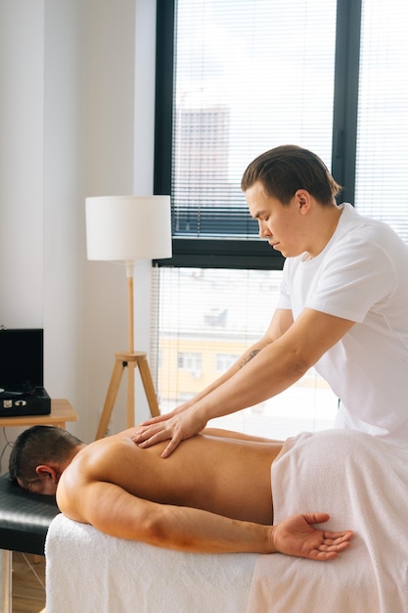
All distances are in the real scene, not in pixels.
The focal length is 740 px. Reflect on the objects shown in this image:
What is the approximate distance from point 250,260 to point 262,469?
2068 millimetres

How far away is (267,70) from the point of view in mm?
3611

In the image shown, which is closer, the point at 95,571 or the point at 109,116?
the point at 95,571

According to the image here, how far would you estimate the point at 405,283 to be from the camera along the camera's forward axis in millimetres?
1820

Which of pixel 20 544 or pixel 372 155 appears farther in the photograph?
pixel 372 155

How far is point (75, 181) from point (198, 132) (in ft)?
2.28

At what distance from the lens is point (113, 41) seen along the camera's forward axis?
136 inches

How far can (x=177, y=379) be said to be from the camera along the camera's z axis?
380cm

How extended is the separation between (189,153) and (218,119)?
22 centimetres

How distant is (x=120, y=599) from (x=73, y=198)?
2.19 metres

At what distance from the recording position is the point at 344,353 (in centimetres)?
189

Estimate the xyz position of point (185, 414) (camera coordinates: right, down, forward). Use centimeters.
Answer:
(-5, 26, 180)

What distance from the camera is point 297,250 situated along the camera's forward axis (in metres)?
1.97

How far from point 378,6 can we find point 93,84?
1387 millimetres

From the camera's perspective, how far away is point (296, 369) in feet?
5.77

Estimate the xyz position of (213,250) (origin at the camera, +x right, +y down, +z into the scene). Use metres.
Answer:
(0.05, -0.28, 3.71)

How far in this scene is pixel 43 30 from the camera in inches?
120

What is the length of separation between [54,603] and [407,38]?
2930 mm

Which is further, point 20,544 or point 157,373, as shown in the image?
point 157,373

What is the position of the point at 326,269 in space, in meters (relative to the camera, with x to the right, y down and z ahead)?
(0.30, -0.09, 1.83)

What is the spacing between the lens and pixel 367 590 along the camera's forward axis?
4.69 feet
